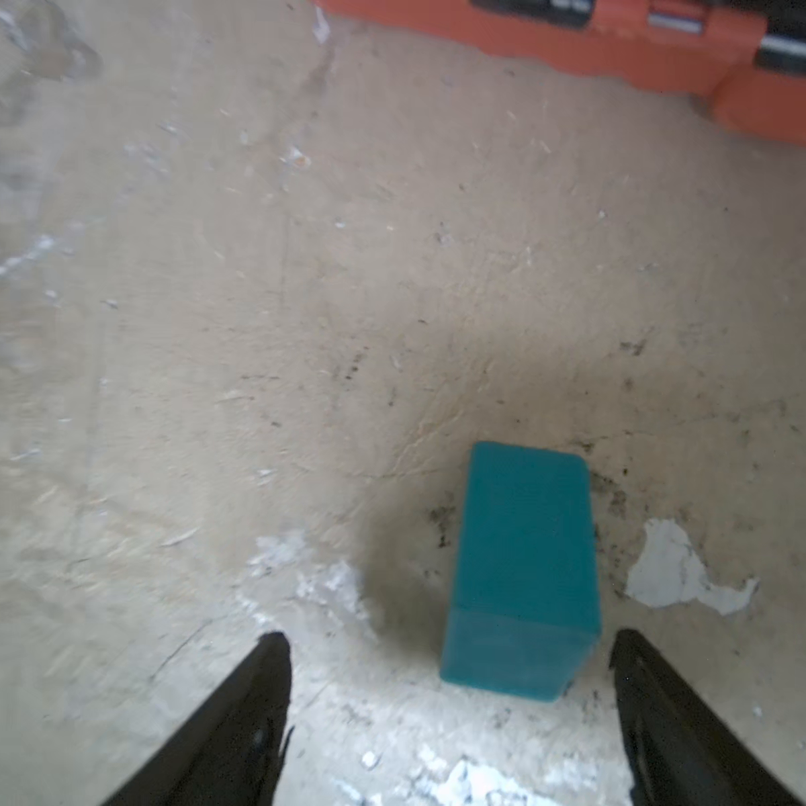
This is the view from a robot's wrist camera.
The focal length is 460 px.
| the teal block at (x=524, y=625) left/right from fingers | 1.6 centimetres to the right |
